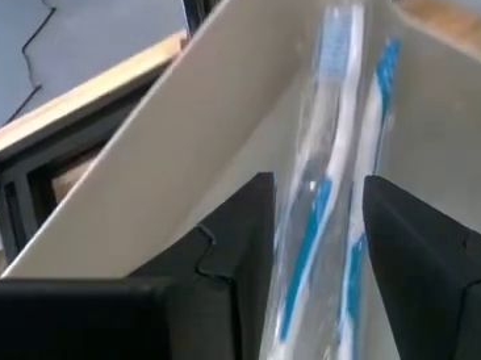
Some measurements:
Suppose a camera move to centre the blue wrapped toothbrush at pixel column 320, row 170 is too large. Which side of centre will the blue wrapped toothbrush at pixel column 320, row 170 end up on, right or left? Left
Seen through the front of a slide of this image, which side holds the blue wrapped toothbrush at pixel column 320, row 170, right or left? Right
